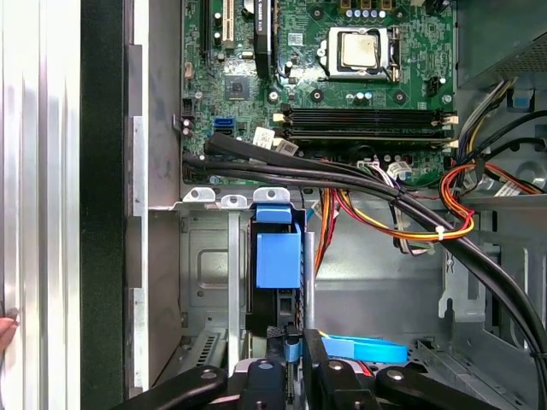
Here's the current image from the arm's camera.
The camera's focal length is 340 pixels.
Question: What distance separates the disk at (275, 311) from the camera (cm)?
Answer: 16.3

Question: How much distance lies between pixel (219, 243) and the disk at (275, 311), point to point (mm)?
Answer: 160

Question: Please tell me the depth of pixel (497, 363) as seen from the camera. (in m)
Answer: 0.249

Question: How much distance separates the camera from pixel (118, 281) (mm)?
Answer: 143

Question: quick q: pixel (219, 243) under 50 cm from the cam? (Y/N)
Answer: Y.

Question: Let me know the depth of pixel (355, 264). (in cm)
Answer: 31.9

